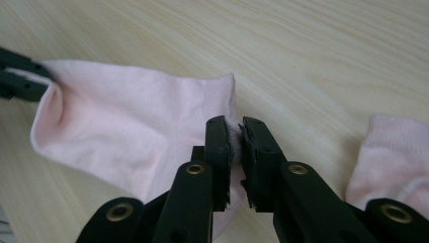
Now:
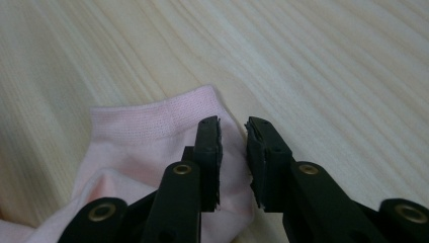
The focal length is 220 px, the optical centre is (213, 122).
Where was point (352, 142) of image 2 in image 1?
[355, 36]
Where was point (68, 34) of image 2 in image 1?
[151, 24]
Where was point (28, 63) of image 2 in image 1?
[129, 45]
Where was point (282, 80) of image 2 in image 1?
[300, 14]
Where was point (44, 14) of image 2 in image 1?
[131, 17]
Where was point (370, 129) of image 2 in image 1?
[365, 26]
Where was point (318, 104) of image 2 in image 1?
[327, 22]
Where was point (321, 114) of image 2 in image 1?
[330, 26]
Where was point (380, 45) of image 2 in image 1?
out of view
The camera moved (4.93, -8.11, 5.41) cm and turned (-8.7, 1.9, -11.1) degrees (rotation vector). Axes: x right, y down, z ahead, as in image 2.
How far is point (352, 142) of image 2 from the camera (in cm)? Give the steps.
Same point in image 1: (355, 36)
Lens distortion: small
With the camera's turn undone = (355, 36) rotated by (8.7, -1.9, 11.1) degrees = (371, 28)
Parallax in y = 28 − 142 = -114 px
Pixels from centre = 28 − 122 = -94 px
Depth = (focal length × move down − pixels from centre × move ahead) ÷ parallax = (220 × (-8.11) − (-94) × 5.41) ÷ (-114) = (-1784.2 − (-508.54)) ÷ (-114) = -1275.66 ÷ (-114) = 11.2 cm
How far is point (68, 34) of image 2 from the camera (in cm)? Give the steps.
Same point in image 1: (151, 24)
Lens distortion: small
With the camera's turn undone = (151, 24) rotated by (8.7, -1.9, 11.1) degrees = (163, -33)
Parallax in x = 163 − 68 = 95 px
Pixels from centre = 163 − 213 = -50 px
Depth = (focal length × move right − pixels from centre × move ahead) ÷ parallax = (220 × 4.93 − (-50) × 5.41) ÷ 95 = (1084.6 − (-270.5)) ÷ 95 = 1355.1 ÷ 95 = 14.3 cm
